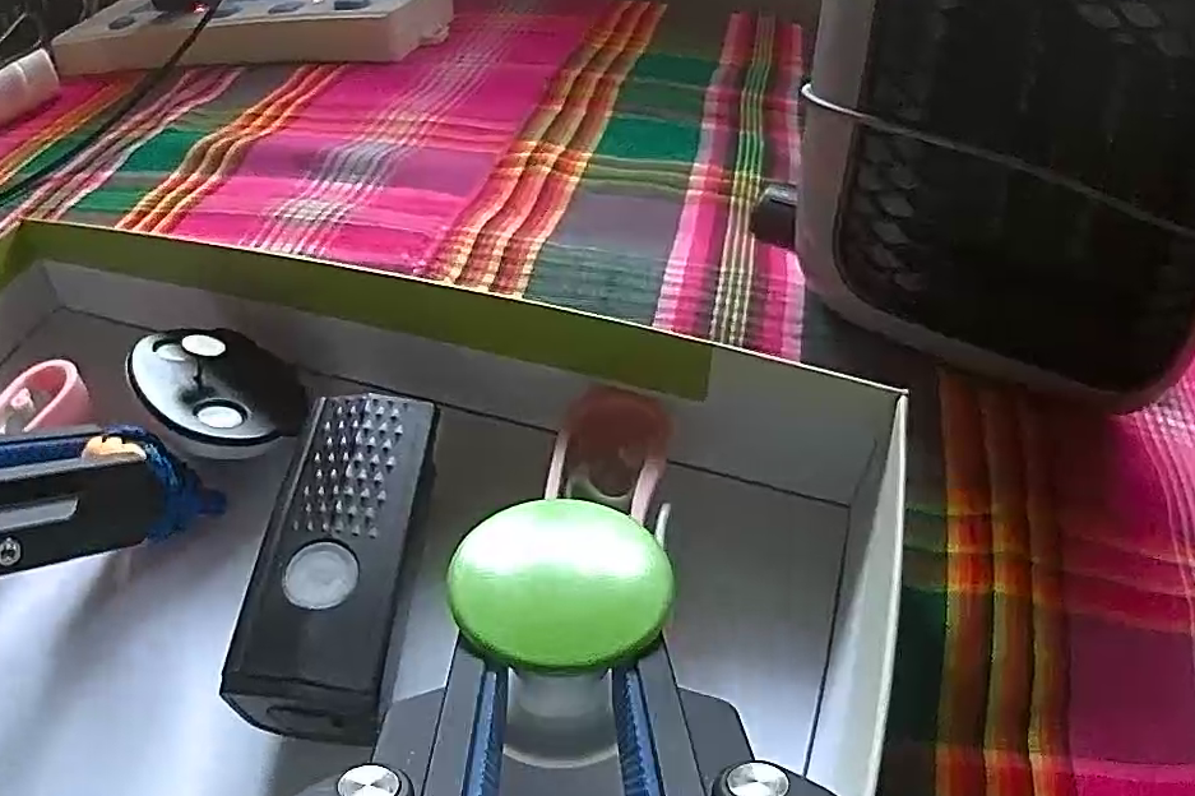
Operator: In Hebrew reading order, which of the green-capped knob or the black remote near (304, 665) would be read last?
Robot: the black remote
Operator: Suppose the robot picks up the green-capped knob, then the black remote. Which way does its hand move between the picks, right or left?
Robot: left
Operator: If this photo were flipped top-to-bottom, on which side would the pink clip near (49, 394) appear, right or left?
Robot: left
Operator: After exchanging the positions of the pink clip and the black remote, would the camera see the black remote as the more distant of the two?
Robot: yes
